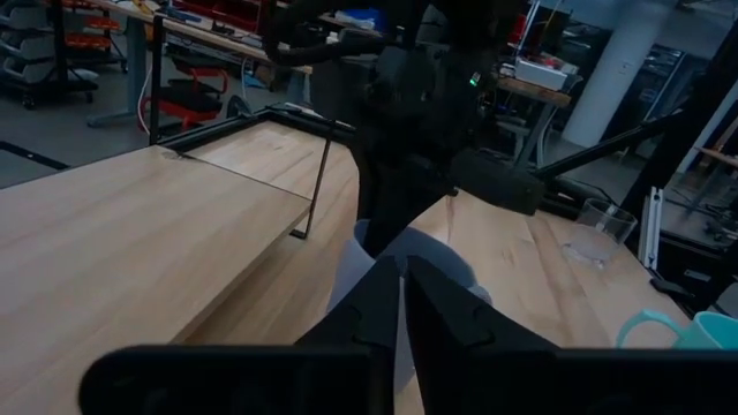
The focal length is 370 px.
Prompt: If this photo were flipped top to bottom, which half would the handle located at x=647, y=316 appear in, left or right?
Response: Right

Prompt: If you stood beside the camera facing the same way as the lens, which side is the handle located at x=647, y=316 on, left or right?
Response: Right

